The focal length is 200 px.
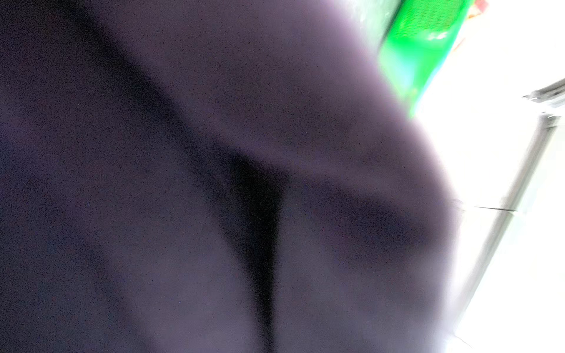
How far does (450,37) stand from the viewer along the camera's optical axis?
29.3 centimetres

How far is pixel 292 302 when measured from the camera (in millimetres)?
64

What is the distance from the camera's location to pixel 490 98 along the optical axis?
51.3 cm

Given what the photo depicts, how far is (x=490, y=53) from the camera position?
491 mm

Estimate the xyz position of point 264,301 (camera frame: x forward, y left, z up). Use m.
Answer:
(0.066, 0.006, -0.041)

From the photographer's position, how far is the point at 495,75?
19.74 inches

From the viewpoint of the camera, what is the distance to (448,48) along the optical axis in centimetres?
29.6

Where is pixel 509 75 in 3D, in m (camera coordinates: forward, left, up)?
(0.491, -0.566, 0.219)

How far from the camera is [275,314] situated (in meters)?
0.064

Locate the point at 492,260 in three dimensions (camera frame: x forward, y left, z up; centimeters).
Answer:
(50.5, -53.6, -21.9)

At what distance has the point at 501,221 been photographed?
496 mm

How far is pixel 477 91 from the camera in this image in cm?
52.2
